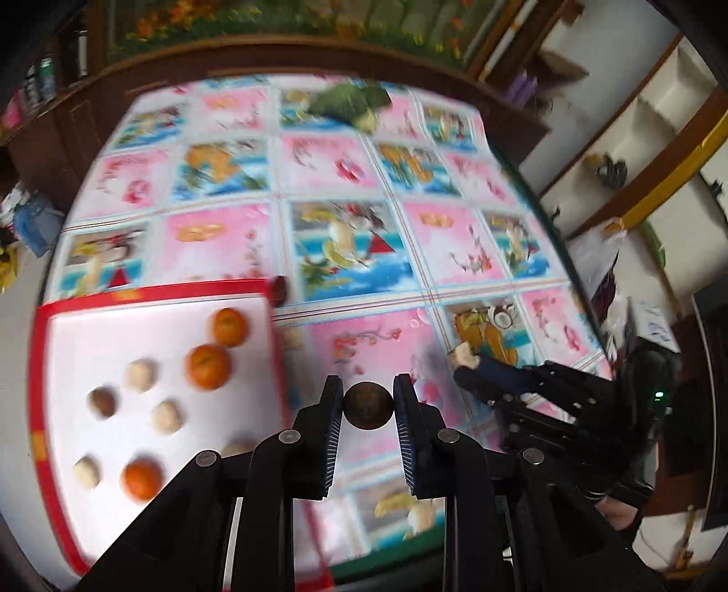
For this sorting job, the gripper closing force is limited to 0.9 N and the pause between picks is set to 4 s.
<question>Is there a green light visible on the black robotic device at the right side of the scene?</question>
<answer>Yes, a small green light is visible on that device.</answer>
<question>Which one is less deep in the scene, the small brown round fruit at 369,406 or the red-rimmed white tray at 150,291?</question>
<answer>small brown round fruit</answer>
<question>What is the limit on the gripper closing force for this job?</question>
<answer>The gripper closing force is limited to 0.9 N.</answer>
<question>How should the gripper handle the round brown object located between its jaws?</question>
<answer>It should hold the object with gentle, even pressure from both sides so that it neither slips nor is crushed.</answer>
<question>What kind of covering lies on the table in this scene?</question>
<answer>The table is covered with a colorful patterned cloth featuring pink and blue picture squares.</answer>
